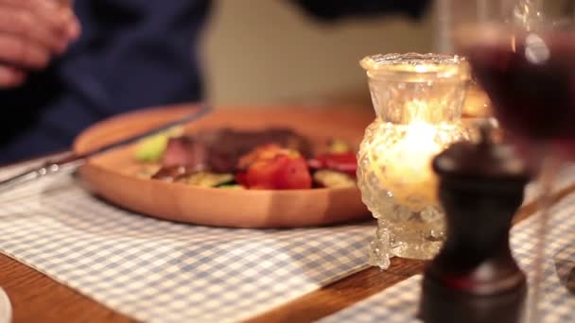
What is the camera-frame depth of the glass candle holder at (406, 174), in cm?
70.9
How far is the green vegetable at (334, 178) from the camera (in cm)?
81.5
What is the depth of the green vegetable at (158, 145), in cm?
92.7
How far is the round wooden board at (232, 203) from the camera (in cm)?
78.2
